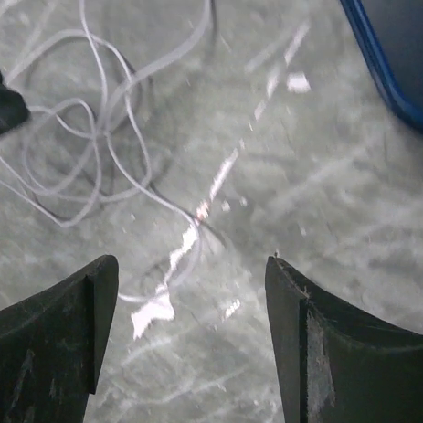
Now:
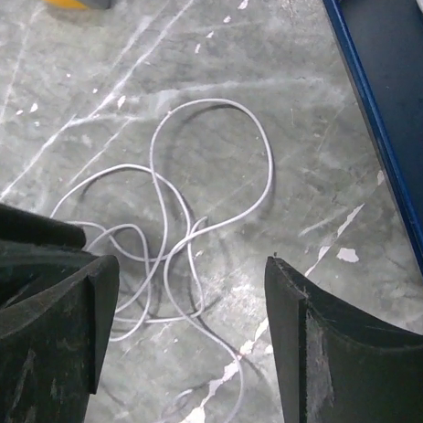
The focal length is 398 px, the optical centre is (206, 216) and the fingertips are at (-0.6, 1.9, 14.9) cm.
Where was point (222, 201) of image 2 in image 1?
[164, 53]
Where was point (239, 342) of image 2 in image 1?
[195, 205]
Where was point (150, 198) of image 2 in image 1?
[93, 68]
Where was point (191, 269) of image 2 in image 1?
[137, 135]
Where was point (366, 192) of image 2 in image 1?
[312, 4]
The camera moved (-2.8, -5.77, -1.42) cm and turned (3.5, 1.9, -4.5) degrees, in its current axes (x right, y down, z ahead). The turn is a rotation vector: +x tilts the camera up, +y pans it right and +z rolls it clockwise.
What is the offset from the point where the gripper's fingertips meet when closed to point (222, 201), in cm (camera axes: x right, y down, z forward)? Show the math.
In image 1: (164, 53)
Lens distortion: small
With the camera's turn undone = (164, 53) rotated by (-3.5, -1.9, 4.5) degrees = (163, 77)
Parallax in y = 77 - 201 = -124 px
Pixels from centre = 77 - 216 = -139 px
Depth = (focal length * move down - pixels from centre * move ahead) / parallax = (398 * (-5.77) - (-139) * (-1.42)) / (-124) = (-2296.46 - 197.38) / (-124) = -2493.84 / (-124) = 20.1 cm
Right of the camera = (x - centre x) * depth / focal length = (222 - 206) * 20.1 / 398 = 0.8 cm
Down from the camera = (y - centre y) * depth / focal length = (201 - 216) * 20.1 / 398 = -0.8 cm
Offset = (right, down, depth) - fingertips = (0.8, -0.8, 20.1) - (-0.6, 1.9, 14.9) = (1.4, -2.7, 5.2) cm
Would the fingertips close on that exact spot? no
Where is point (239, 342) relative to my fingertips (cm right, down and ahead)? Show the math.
In image 1: (195, 205)
Lens distortion: small
With the camera's turn undone = (195, 205) rotated by (-3.5, -1.9, 4.5) degrees = (182, 228)
Parallax in y = 228 - 342 = -114 px
Pixels from centre = 228 - 216 = 12 px
Depth = (focal length * move down - pixels from centre * move ahead) / parallax = (398 * (-5.77) - 12 * (-1.42)) / (-114) = (-2296.46 - (-17.04)) / (-114) = -2279.42 / (-114) = 20.0 cm
Right of the camera = (x - centre x) * depth / focal length = (239 - 206) * 20.0 / 398 = 1.7 cm
Down from the camera = (y - centre y) * depth / focal length = (342 - 216) * 20.0 / 398 = 6.3 cm
Offset = (right, down, depth) - fingertips = (1.7, 6.3, 20.0) - (-0.6, 1.9, 14.9) = (2.3, 4.4, 5.1) cm
Would the fingertips close on that exact spot? no
